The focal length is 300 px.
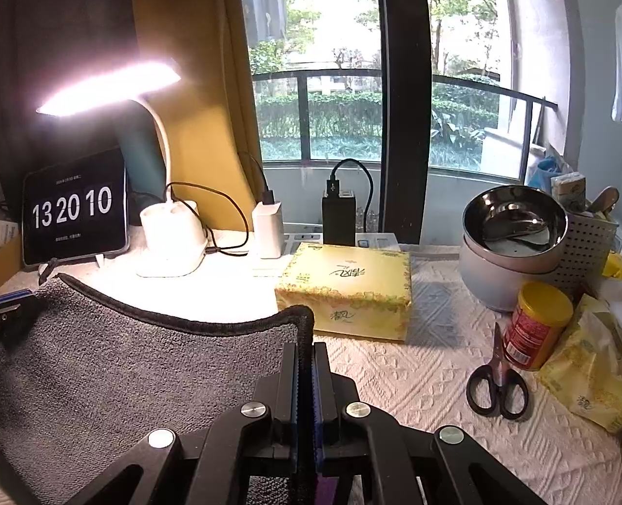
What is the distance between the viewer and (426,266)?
368 mm

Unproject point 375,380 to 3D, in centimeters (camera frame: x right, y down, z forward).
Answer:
(5.2, 10.2, 22.3)

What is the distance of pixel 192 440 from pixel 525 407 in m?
0.240

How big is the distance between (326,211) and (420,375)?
0.650ft

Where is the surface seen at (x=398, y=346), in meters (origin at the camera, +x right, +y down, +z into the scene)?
(0.080, 0.084, 0.254)

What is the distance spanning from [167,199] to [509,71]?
2.357m

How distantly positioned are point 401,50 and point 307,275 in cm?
36.4

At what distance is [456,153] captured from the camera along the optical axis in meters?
1.869

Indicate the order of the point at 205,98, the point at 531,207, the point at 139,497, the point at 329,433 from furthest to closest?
1. the point at 205,98
2. the point at 531,207
3. the point at 329,433
4. the point at 139,497

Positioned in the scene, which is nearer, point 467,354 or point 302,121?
point 467,354

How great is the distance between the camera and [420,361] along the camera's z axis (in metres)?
0.237

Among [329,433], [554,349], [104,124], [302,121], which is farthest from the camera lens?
[302,121]

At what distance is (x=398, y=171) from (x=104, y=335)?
44.2 cm

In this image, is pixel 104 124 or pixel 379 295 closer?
pixel 379 295

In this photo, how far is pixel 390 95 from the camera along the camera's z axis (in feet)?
1.319

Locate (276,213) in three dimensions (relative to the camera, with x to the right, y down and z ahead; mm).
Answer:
(-39, -44, 337)

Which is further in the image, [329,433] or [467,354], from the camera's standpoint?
[467,354]

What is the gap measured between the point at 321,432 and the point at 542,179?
14.69 inches

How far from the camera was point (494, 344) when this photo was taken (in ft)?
0.783

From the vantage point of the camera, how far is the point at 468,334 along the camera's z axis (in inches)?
10.19

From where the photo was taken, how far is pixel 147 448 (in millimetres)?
55

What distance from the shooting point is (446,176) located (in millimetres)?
1859

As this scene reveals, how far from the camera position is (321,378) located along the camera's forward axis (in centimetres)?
9.2
